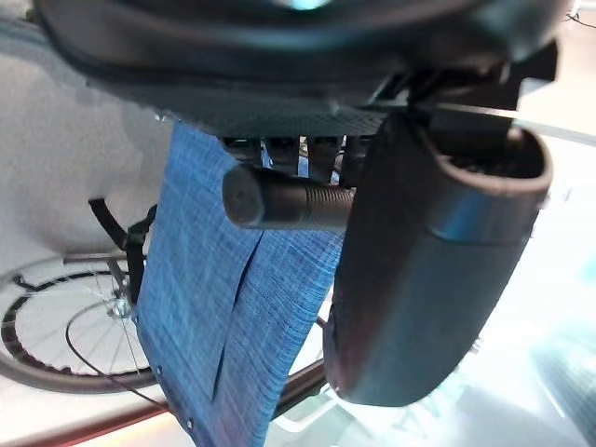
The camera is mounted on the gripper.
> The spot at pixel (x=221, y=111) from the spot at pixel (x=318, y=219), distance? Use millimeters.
81 mm.
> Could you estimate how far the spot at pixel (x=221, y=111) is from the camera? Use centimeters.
6.7 cm.
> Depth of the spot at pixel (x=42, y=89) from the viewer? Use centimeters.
56.9 cm.
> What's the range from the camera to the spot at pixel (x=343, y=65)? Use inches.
2.0 in.
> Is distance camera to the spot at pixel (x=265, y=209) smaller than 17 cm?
Yes.
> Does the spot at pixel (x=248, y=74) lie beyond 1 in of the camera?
Yes.
